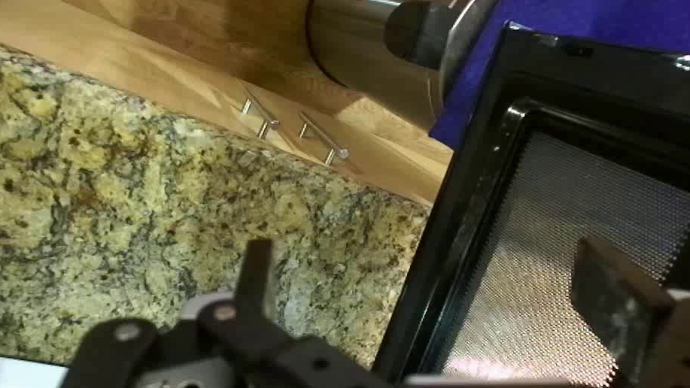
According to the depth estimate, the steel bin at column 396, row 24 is 76 cm from the camera.
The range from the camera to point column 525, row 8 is 64 cm.
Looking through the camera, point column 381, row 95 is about 96 cm away.
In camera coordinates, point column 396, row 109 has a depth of 92 cm.
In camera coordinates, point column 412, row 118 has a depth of 84 cm.
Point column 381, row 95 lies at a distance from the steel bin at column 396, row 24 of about 21 cm.
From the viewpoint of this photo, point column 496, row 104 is 44 cm away.
